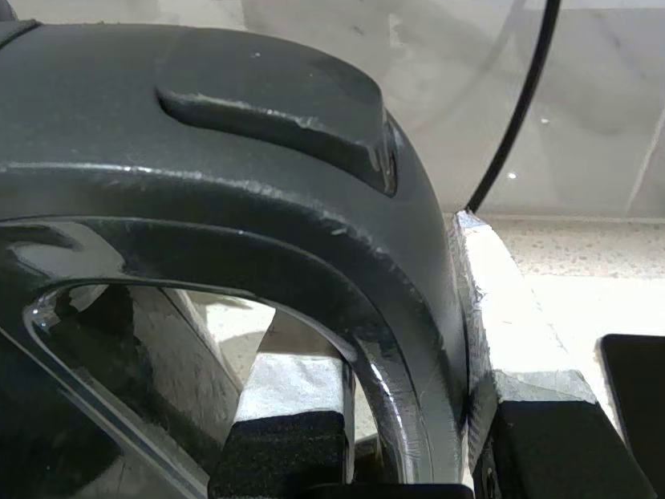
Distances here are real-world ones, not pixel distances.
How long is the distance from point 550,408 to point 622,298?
0.326 meters

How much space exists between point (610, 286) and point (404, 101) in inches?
7.92

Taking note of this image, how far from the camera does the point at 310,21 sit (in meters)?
0.284

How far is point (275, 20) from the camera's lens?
11.27 inches

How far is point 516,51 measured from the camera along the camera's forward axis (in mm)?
278

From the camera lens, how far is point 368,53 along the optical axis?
290mm

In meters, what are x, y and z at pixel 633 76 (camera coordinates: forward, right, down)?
(0.277, 0.164, -0.094)

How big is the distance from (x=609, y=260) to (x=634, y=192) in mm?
55

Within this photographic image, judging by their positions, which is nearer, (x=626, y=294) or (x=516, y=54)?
(x=516, y=54)

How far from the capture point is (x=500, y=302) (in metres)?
0.096

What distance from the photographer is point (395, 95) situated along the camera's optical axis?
30.4 centimetres

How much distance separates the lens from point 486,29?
273 millimetres

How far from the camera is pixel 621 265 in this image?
1.167 ft

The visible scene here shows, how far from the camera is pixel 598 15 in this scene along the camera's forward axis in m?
0.260

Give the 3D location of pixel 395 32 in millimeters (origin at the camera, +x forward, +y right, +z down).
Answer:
(281, 34, -117)

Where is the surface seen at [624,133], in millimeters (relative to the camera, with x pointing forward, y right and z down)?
(299, 172, -68)

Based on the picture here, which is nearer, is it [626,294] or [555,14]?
[555,14]

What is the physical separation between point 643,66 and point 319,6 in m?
0.176

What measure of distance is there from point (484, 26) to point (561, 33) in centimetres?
4.0

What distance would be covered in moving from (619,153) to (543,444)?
0.290 m
